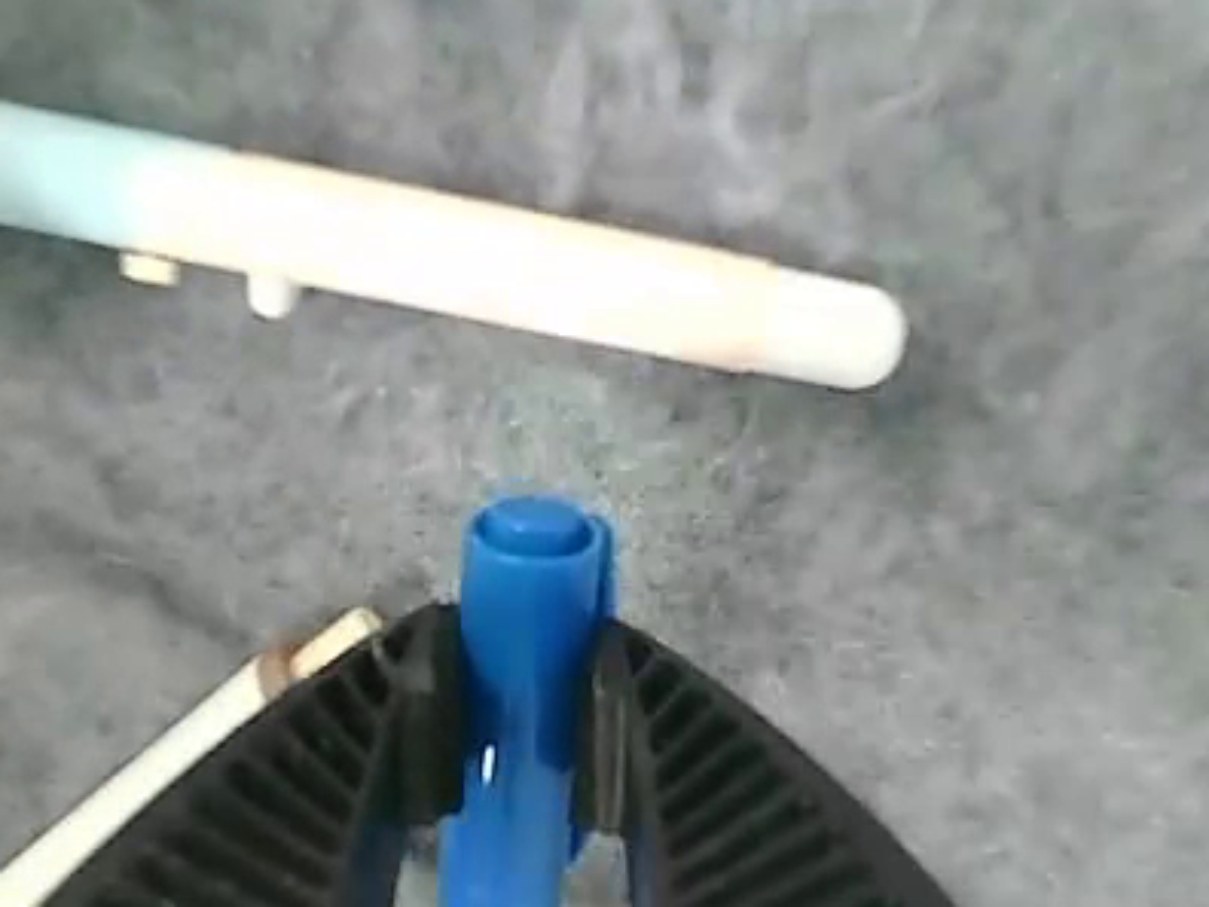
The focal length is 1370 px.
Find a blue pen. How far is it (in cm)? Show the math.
Location: (538, 563)
Edges: (442, 828), (570, 838)
Apparent size = sqrt((570 - 442)^2 + (838 - 828)^2) = 128 px
Actual size ≈ 1.2 cm
Distance from the camera = focal length * actual size / apparent size = 1370 * 1.2 / 128 = 12.8 cm
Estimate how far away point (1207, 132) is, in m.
0.150
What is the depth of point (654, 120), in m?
0.150
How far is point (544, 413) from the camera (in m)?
0.160
